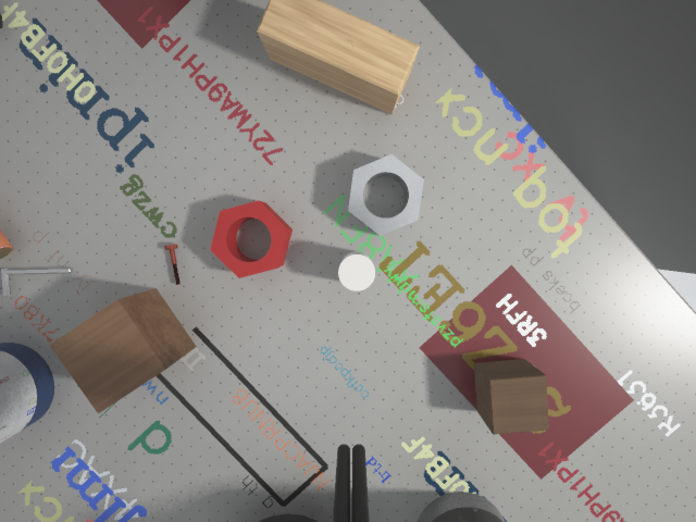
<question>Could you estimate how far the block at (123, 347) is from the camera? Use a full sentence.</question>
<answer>The distance between the camera and the block at (123, 347) comes out to 0.219 meters.</answer>
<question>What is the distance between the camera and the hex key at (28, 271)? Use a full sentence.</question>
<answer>The camera is separated from the hex key at (28, 271) by 0.257 meters.</answer>
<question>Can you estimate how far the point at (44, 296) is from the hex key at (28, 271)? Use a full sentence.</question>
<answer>A string stretched from the hex key at (28, 271) to the point at (44, 296) would measure 0.017 meters.</answer>
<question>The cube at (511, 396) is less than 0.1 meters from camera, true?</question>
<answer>no</answer>
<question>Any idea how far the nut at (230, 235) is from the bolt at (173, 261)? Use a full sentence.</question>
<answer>The bolt at (173, 261) lies at a distance from the nut at (230, 235) of about 0.040 meters.</answer>
